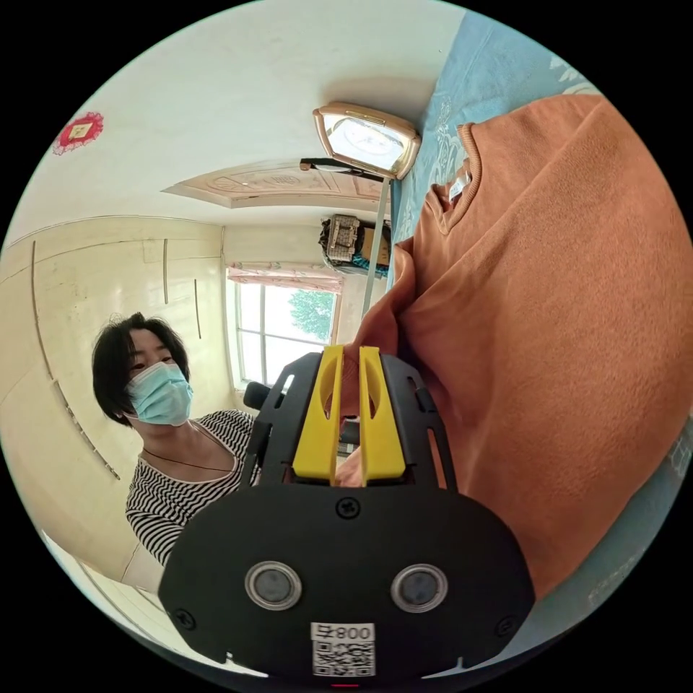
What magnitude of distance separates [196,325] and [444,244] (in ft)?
11.37

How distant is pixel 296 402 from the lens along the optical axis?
0.08 meters

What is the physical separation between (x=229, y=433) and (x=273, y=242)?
310.4cm

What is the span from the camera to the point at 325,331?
3.61 m

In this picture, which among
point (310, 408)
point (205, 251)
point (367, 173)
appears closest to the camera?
point (310, 408)

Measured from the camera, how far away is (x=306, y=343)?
3738mm

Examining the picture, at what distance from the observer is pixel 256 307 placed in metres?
3.43

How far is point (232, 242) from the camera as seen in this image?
2.68 metres

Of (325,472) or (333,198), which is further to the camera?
(333,198)

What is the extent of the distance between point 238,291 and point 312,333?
62.09 inches

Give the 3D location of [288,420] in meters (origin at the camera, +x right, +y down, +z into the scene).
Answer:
(-0.024, 0.026, 0.074)

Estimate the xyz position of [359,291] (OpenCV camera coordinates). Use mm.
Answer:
(154, -990, 3158)

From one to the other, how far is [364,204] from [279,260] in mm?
1661

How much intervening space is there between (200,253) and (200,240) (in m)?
0.22

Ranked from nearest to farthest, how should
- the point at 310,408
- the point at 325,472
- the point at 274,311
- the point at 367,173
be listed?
1. the point at 325,472
2. the point at 310,408
3. the point at 367,173
4. the point at 274,311

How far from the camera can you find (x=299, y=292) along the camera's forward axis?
10.769 feet

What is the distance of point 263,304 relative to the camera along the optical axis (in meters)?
3.39

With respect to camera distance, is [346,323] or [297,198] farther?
[346,323]

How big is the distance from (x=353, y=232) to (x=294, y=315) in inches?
74.01

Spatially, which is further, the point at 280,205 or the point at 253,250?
the point at 253,250

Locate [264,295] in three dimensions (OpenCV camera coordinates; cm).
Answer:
(-150.6, -102.7, 331.9)

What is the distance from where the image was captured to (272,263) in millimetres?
2826

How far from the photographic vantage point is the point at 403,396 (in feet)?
0.28
